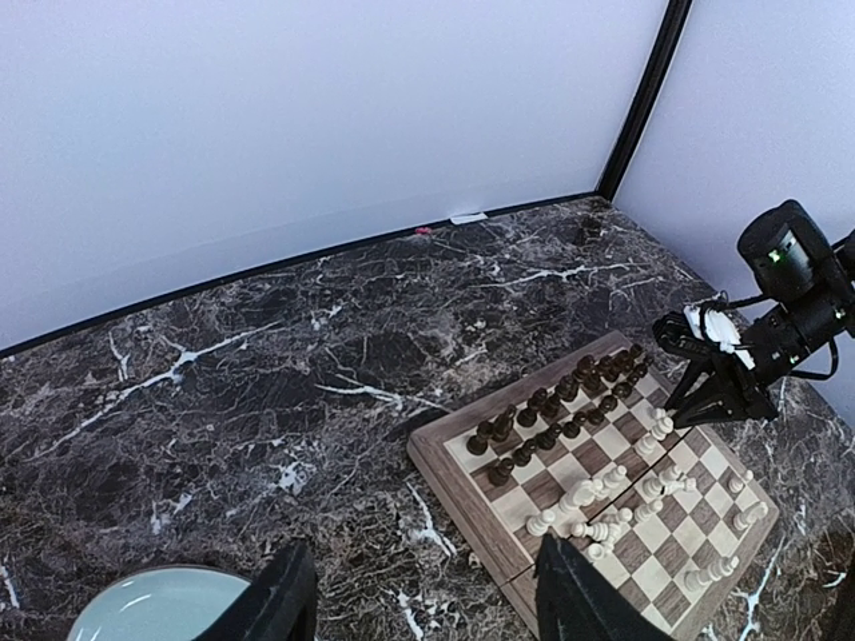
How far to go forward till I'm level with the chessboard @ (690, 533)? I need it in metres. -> About 0.162 m.
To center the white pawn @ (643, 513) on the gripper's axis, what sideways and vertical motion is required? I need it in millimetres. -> 189 mm to the right; 195 mm down.
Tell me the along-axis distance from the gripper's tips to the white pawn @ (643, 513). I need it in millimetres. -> About 177 mm.
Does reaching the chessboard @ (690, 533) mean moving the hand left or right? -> Right.
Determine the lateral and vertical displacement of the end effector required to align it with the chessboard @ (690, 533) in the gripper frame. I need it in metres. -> 0.239 m to the right; 0.216 m down.
